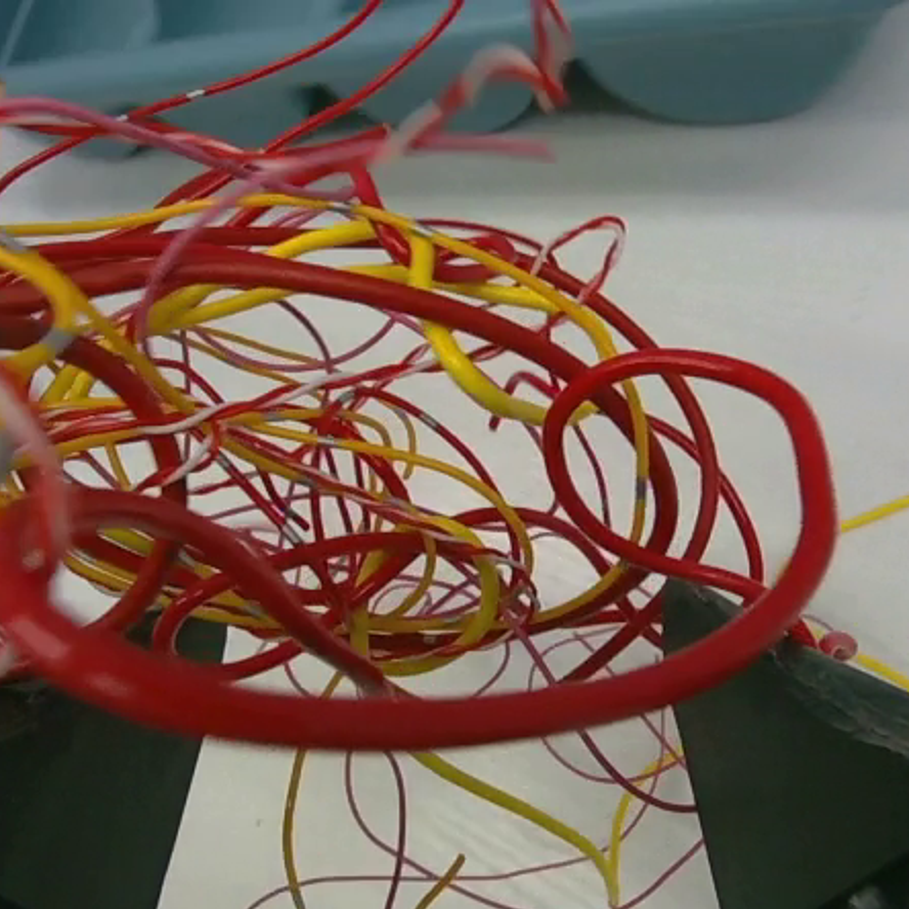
Query: For the blue tray at 680,60, what's the left/right correction for the gripper?
Result: Right 7.4 cm.
Query: What depth does the camera see the blue tray at 680,60 at?
Result: 25.8 cm.
